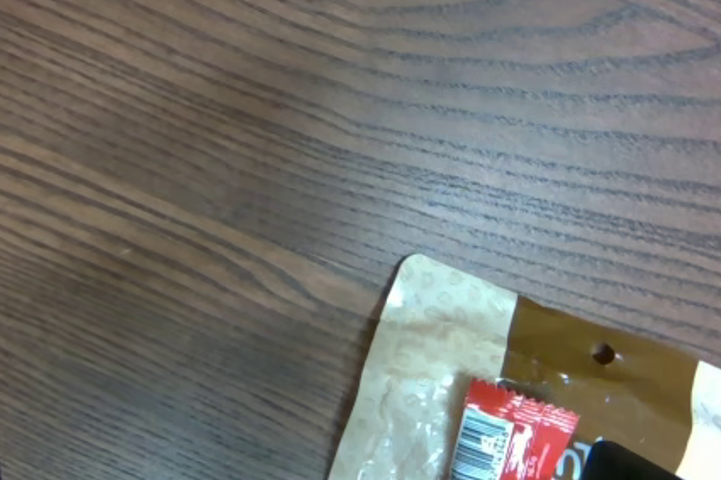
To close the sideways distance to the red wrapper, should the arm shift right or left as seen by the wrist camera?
right
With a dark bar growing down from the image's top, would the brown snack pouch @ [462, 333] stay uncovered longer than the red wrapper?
no
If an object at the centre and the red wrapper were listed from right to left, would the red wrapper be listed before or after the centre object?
before
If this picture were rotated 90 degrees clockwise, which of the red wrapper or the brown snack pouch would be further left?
the red wrapper
